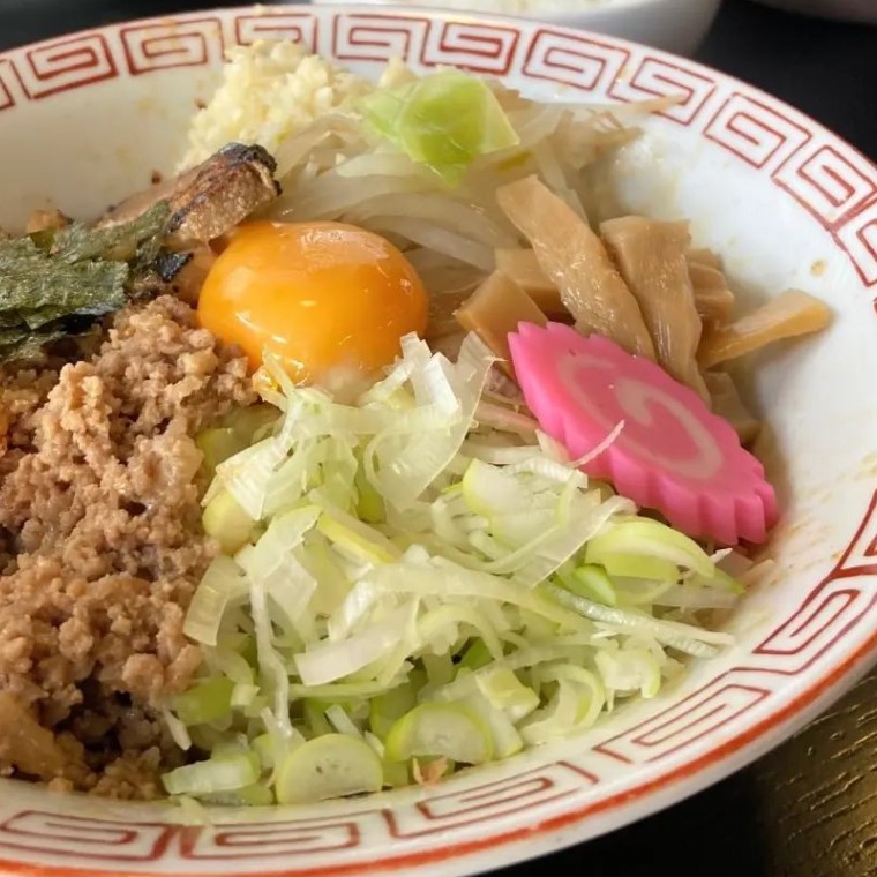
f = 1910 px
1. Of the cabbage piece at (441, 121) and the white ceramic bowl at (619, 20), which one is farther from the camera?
white ceramic bowl
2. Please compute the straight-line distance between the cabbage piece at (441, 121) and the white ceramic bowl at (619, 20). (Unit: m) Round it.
0.08
